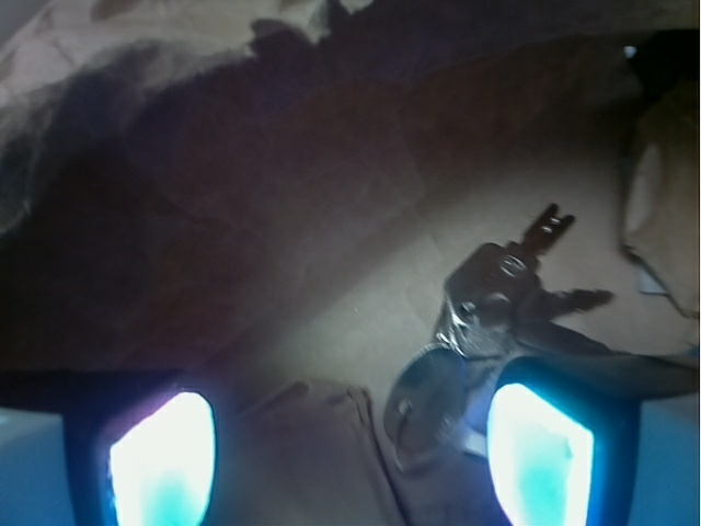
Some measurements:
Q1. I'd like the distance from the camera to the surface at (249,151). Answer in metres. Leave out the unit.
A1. 0.088

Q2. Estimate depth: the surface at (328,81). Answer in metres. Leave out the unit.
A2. 0.083

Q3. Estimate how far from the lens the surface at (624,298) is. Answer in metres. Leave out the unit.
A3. 0.101

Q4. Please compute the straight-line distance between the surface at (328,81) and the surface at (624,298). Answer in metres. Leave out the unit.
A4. 0.104

